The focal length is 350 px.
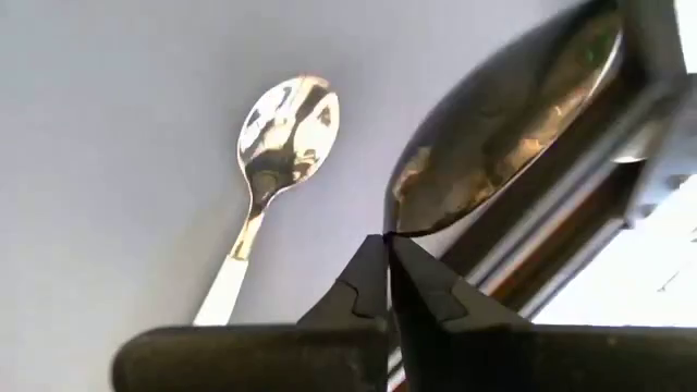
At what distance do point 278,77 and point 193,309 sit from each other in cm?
9.2

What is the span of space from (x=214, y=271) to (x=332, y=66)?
0.086 metres

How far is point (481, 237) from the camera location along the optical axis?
0.548ft

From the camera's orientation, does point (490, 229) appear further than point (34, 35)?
Yes

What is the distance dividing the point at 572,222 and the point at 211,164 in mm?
170

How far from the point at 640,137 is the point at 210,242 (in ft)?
0.643

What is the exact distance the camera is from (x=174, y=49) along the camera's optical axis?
0.102 m

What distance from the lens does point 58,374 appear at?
0.128 metres

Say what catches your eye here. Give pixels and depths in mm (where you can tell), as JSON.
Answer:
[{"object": "pale handle", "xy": [222, 293], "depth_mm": 138}, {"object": "shiny dark spoon", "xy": [503, 129]}]

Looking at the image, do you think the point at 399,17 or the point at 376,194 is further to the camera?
the point at 376,194

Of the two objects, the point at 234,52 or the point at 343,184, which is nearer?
the point at 234,52

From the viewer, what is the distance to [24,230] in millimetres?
106

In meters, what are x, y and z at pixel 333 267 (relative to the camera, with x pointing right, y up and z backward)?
(-0.006, -0.031, -0.151)

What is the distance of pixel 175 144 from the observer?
11.2cm

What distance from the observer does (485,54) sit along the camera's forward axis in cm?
13.6

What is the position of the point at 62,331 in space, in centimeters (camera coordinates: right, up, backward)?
(-9.9, -4.8, -12.2)

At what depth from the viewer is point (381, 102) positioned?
5.10 inches

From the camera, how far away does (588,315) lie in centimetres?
21.7
